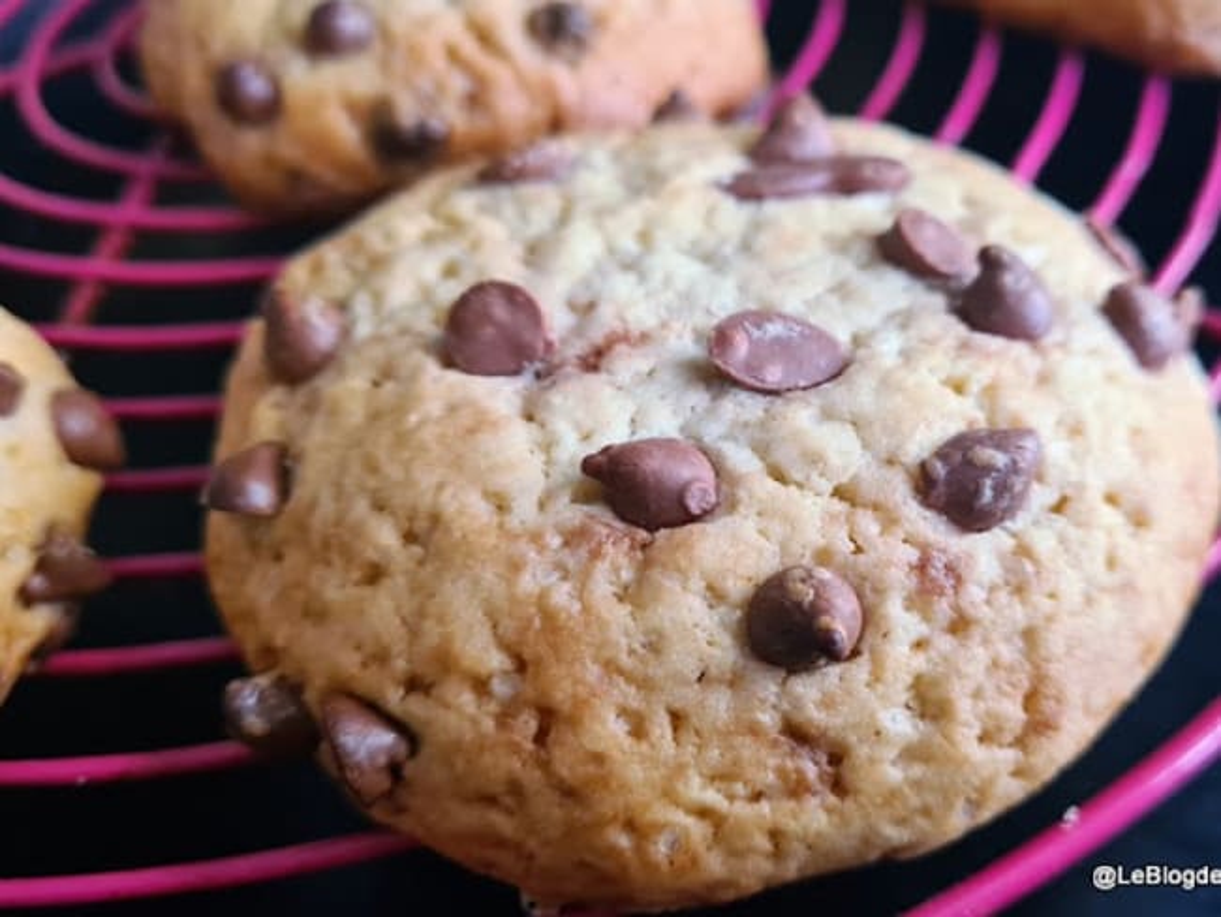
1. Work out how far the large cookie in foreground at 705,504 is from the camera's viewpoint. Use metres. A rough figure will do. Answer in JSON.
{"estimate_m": 0.18}
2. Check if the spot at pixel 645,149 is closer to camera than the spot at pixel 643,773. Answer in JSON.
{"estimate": false}
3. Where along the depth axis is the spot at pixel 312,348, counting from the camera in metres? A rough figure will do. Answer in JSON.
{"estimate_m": 0.20}
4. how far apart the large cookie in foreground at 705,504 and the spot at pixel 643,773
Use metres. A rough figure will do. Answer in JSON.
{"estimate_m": 0.02}
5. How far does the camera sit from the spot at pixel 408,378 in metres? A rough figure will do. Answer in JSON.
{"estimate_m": 0.19}
